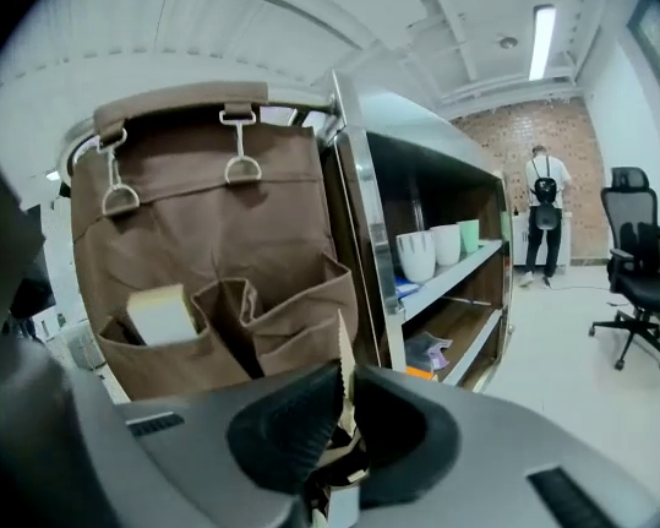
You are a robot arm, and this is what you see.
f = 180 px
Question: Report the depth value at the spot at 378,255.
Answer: about 18.3 cm

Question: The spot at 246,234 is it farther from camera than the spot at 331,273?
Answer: no

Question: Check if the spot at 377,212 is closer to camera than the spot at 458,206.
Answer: yes

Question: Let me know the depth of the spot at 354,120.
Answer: about 16.6 cm

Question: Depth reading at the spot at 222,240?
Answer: about 14.7 cm

